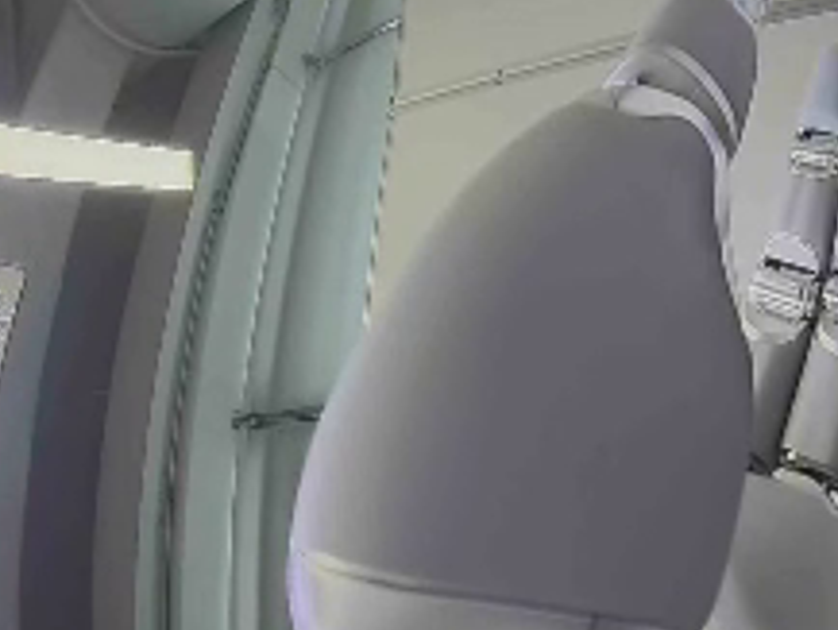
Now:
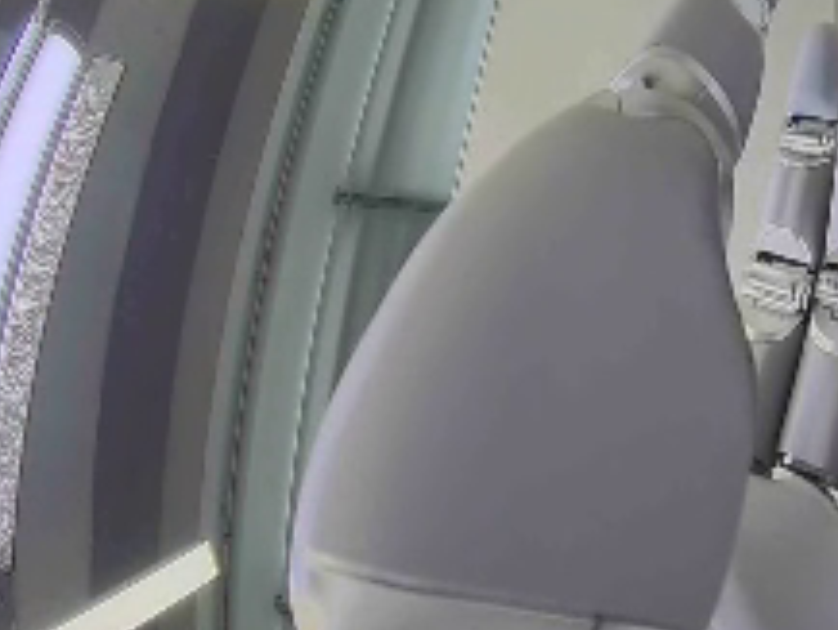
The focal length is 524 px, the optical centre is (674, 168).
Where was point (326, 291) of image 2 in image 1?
[237, 519]
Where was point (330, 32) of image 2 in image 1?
[213, 244]
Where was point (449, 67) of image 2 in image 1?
[338, 266]
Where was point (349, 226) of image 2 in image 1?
[252, 449]
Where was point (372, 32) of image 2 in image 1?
[256, 241]
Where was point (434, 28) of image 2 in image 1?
[318, 229]
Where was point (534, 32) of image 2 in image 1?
[419, 213]
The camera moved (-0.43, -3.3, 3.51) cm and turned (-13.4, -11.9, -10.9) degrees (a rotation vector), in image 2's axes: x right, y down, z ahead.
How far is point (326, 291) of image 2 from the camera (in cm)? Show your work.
Match in image 1: (237, 519)
Lens distortion: too large to triangulate
Estimated depth ≈ 168.3 cm
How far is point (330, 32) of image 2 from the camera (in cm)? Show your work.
Match in image 1: (213, 244)
Lens distortion: too large to triangulate
Estimated depth ≈ 176.6 cm
